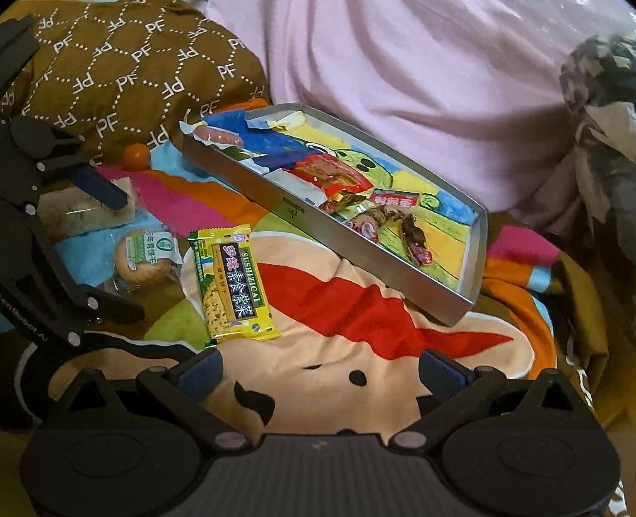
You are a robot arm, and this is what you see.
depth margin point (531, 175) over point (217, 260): 20 cm
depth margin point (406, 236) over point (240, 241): 6 cm
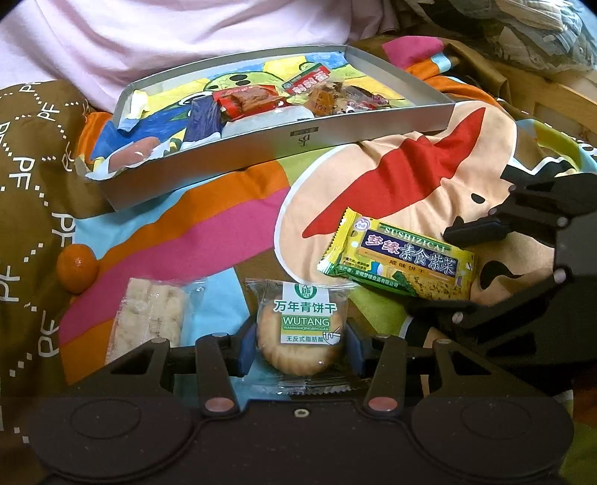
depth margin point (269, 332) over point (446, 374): 6 cm
